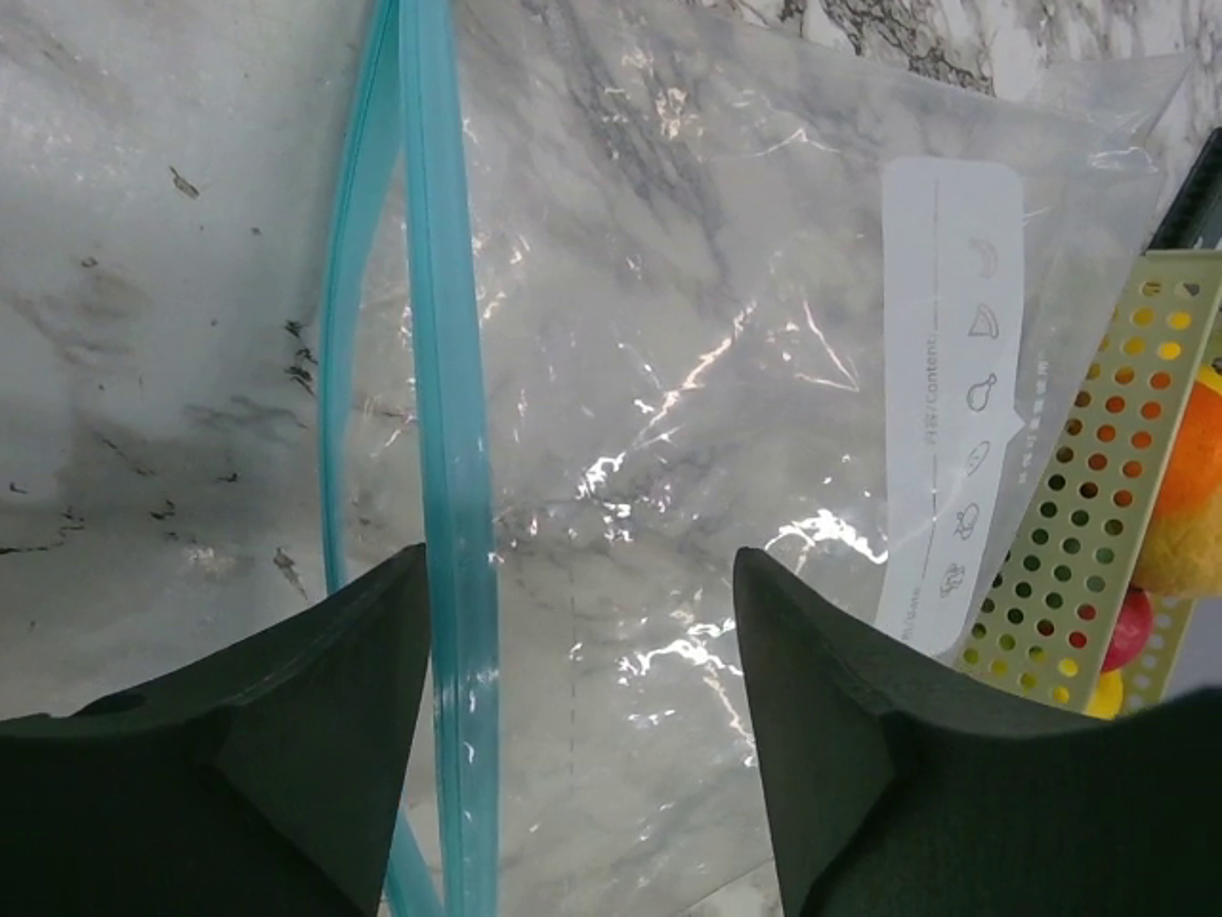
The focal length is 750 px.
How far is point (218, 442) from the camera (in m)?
0.157
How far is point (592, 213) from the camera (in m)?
0.204
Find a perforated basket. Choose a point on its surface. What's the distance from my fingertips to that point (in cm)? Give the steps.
Where the fingertips would meet: at (583, 562), depth ~ 14.9 cm
Perforated basket: at (1041, 631), depth ~ 39.4 cm
Ahead = object depth - fingertip depth = 39.4 - 14.9 = 24.5 cm
Right of the fingertips ~ 23.2 cm
Down from the fingertips ~ 6.8 cm
Distance = sqrt(ahead**2 + right**2 + down**2) = sqrt(24.5**2 + 23.2**2 + 6.8**2) = 34.4 cm
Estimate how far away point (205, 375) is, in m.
0.152
